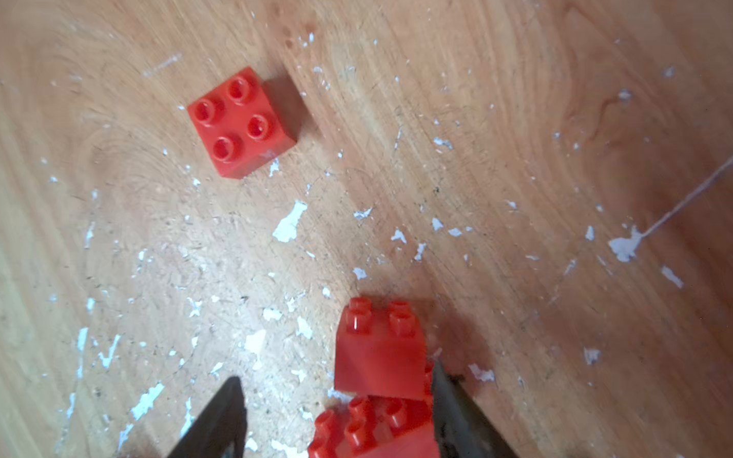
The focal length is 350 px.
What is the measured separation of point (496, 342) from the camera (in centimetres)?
15.7

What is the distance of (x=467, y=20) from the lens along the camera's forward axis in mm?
146

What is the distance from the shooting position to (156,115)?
0.153 m

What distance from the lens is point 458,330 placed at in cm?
15.7

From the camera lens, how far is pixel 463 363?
6.20 inches

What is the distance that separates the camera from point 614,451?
0.521 ft

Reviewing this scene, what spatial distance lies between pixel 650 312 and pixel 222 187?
0.189 meters

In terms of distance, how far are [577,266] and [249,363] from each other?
0.148 m

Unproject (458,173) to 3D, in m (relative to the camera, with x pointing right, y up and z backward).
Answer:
(0.039, 0.023, -0.151)

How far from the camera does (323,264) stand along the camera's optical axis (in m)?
0.156

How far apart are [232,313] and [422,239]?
9.2 cm

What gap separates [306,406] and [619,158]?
0.167m

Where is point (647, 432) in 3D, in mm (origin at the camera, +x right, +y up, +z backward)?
(113, -76, -158)

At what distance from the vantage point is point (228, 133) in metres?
0.133

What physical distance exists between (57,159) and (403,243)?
172 millimetres

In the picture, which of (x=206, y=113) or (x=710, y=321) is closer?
(x=206, y=113)

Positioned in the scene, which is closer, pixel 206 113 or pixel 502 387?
pixel 206 113

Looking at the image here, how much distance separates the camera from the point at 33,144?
15.6 cm

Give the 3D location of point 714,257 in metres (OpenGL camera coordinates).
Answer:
(0.138, -0.010, -0.152)

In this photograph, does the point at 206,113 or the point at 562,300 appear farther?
the point at 562,300

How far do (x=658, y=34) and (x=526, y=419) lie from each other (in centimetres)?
15.8
